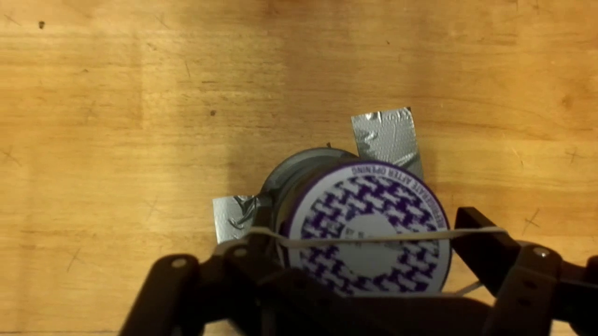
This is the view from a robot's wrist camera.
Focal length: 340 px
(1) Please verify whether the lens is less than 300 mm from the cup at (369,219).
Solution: yep
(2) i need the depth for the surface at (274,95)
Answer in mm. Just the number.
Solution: 267
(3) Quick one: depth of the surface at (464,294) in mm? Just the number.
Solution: 260
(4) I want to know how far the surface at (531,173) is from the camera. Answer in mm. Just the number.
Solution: 276
